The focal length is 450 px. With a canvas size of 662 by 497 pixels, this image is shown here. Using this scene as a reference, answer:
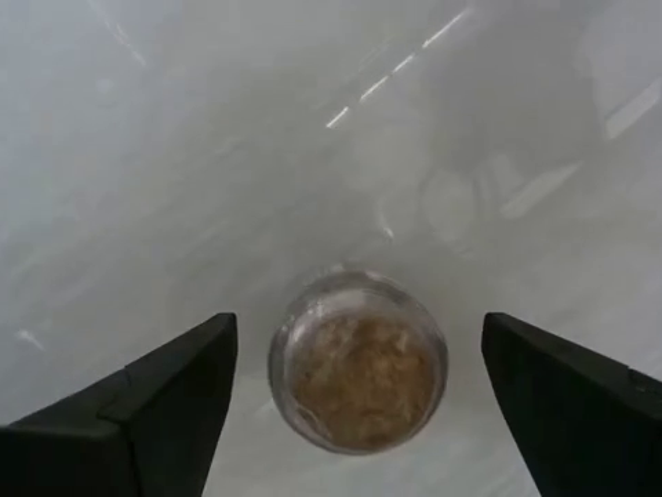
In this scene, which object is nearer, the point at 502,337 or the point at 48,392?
the point at 502,337

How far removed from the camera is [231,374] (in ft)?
0.324

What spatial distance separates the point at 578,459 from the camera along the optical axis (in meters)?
0.073

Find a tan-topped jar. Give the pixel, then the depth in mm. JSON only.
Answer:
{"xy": [357, 362], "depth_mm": 94}

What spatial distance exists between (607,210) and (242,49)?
12.2 centimetres

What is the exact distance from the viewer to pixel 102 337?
0.453 feet

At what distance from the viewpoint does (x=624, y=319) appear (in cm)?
14.0

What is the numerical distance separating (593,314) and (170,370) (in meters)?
0.128

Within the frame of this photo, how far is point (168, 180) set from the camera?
136 mm

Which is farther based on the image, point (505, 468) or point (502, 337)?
point (505, 468)

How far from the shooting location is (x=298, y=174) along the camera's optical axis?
0.136 metres

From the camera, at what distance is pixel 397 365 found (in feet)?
0.309

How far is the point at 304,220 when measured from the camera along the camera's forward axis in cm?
13.7

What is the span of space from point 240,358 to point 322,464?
4.3 centimetres

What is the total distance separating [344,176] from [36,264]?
100 mm

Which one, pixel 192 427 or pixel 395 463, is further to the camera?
pixel 395 463

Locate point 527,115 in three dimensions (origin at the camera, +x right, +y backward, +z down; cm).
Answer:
(6.0, -13.7, -4.0)

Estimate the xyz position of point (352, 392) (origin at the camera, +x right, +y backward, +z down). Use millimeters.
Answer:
(4, -94, 31)
